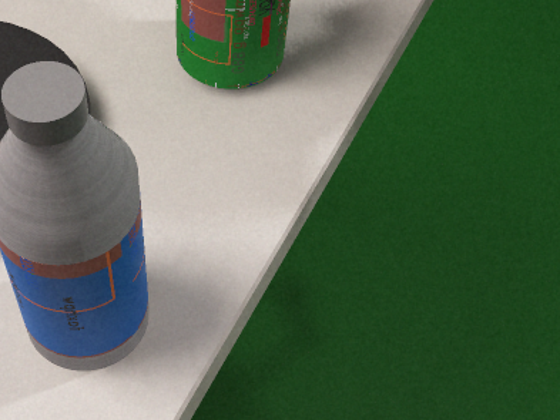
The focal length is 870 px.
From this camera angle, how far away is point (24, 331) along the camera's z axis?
0.432m

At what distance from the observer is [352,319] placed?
1.297 m

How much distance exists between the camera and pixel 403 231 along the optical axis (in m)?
1.396

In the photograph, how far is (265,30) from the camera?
0.500 meters

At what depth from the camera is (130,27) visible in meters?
0.564

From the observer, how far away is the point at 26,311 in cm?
38.9
